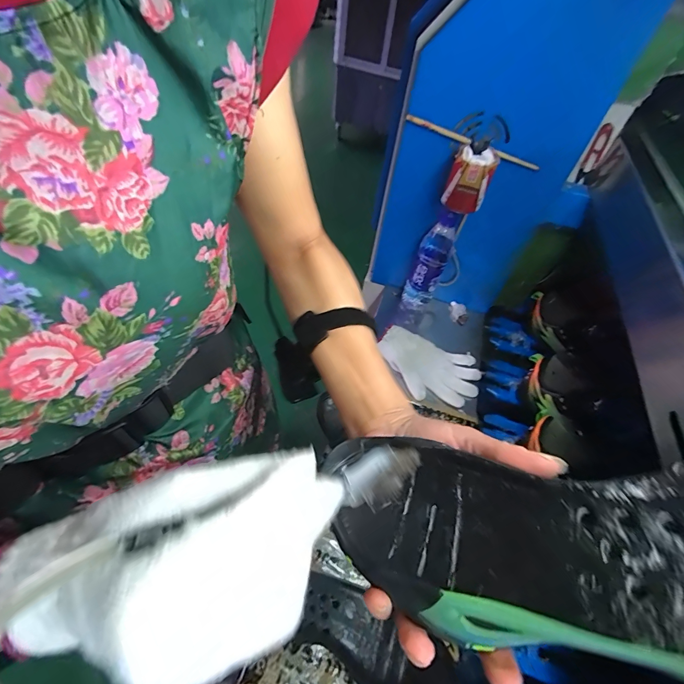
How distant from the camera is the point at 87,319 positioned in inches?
6.66

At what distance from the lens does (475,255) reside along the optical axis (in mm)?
791

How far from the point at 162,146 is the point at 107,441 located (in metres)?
0.22

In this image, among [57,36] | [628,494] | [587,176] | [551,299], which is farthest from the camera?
[551,299]

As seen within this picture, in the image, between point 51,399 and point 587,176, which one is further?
point 587,176

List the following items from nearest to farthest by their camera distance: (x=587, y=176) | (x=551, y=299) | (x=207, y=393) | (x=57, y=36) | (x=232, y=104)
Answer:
1. (x=57, y=36)
2. (x=232, y=104)
3. (x=207, y=393)
4. (x=587, y=176)
5. (x=551, y=299)

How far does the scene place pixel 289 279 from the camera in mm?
371

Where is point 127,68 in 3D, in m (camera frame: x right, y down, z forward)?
(-0.091, -0.116, 0.154)

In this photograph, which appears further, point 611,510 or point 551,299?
point 551,299

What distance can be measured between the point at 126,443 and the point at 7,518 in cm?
9.8

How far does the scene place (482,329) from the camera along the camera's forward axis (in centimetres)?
84.2

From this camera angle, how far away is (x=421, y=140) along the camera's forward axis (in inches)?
25.41

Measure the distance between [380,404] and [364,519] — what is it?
3.56 inches

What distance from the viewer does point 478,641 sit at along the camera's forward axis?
0.560ft

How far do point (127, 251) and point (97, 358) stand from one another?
5.9cm

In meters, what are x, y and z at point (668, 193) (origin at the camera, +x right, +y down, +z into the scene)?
(0.411, -0.187, 0.462)

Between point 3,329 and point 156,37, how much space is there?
14.1cm

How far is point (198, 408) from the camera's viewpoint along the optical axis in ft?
1.11

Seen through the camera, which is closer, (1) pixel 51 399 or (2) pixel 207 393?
(1) pixel 51 399

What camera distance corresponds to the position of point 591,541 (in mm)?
175

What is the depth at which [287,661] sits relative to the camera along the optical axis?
1.403 feet

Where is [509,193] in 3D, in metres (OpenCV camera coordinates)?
(0.320, -0.283, 0.696)

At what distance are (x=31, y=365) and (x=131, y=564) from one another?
98 mm
